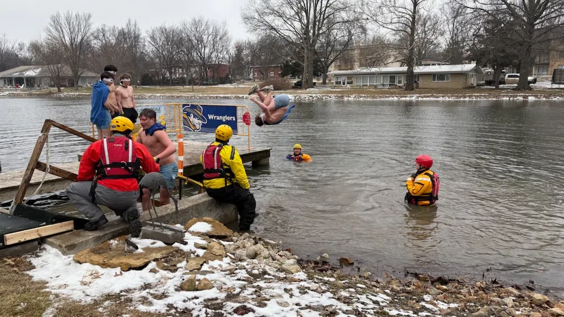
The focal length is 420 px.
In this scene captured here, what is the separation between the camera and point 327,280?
5.23 meters

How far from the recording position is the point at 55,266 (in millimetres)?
4918

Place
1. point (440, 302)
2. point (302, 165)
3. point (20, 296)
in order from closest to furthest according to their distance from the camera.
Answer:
point (20, 296) → point (440, 302) → point (302, 165)

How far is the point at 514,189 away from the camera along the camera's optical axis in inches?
415

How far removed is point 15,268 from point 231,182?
3686 mm

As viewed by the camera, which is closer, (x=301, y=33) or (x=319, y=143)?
(x=319, y=143)

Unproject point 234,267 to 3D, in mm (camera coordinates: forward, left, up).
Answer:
(5246, 596, -1361)

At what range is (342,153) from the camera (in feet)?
51.5

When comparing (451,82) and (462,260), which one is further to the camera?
(451,82)

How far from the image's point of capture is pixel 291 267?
18.1 feet

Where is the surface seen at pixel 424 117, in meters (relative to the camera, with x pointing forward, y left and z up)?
(27.28, -9.26, 2.67)

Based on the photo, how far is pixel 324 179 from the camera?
11961 millimetres

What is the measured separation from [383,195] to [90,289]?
7.40 m

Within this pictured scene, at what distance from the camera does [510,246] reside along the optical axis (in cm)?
720

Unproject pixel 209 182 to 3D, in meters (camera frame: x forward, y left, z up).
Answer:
(7.62, 1.33, -0.44)

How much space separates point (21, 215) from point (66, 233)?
3.06 ft

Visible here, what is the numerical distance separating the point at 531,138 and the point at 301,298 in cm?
1730

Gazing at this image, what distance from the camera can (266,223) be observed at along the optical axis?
8531mm

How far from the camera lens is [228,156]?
7469 mm

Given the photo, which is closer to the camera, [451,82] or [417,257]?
[417,257]

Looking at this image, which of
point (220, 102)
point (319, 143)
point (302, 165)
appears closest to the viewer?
point (302, 165)

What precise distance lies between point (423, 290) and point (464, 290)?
62 centimetres

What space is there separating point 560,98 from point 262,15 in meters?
39.5
